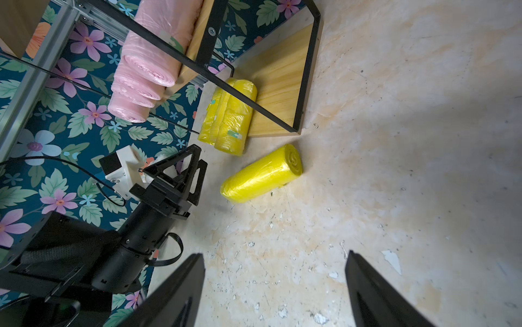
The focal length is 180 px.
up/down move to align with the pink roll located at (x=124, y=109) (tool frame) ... 2.7 cm up.
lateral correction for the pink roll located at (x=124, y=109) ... Left.
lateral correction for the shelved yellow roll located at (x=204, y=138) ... Left.
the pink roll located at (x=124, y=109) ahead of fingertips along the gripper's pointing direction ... 21.6 cm.
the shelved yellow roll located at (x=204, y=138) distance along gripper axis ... 34.0 cm.
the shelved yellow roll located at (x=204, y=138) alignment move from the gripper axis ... 15.7 cm left, 6.1 cm down.
